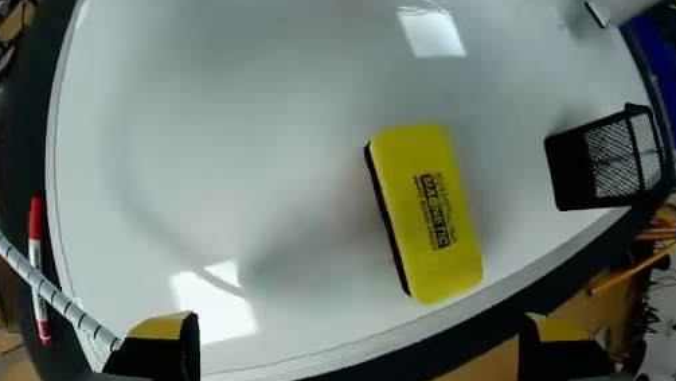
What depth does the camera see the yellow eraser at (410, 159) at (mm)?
Depth: 166 millimeters.
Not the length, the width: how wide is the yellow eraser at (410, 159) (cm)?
My estimate is 5.3 centimeters.
